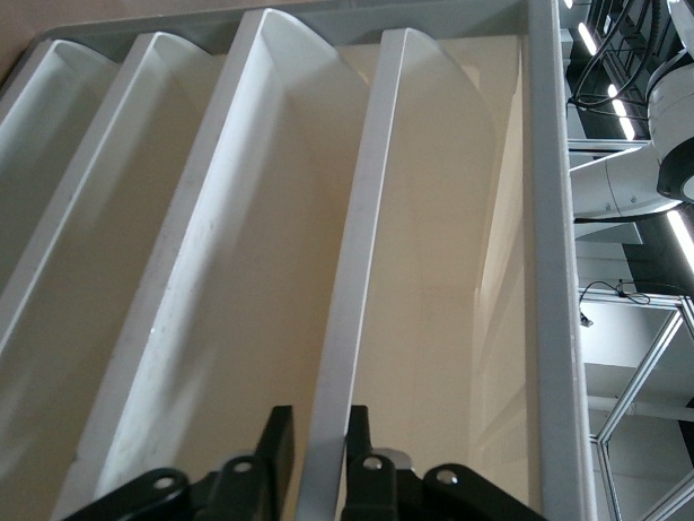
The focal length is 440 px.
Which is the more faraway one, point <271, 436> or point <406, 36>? point <406, 36>
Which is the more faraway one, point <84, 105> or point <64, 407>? point <84, 105>
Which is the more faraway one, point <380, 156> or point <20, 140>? point <20, 140>
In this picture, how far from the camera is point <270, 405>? roughly 9.0 inches
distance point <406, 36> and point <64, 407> roughly 9.1 inches
